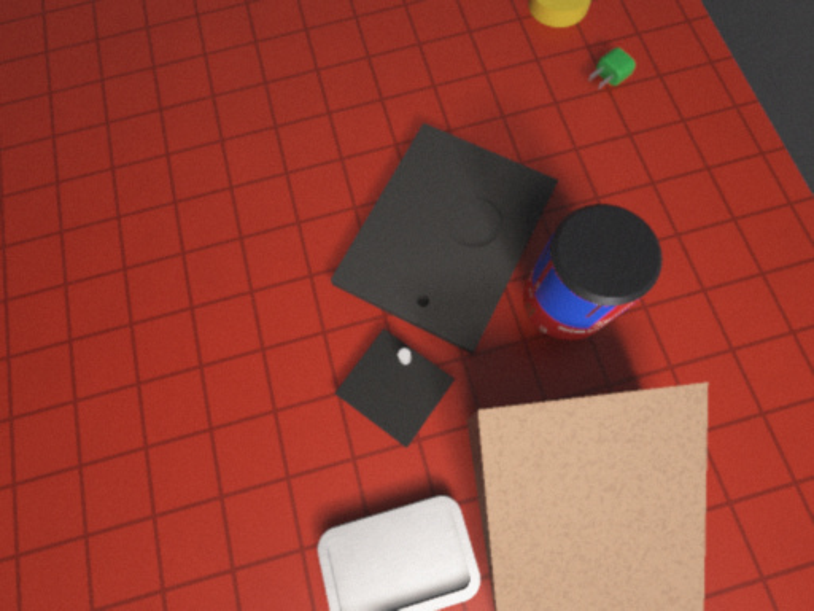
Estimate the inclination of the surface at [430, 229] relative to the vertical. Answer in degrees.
90

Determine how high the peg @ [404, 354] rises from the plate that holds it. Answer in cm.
1.6

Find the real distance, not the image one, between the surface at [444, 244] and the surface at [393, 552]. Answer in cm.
25.3

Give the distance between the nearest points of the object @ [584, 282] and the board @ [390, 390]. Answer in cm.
8.3

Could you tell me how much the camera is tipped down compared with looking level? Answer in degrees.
73

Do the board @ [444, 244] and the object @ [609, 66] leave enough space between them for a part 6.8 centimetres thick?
Yep

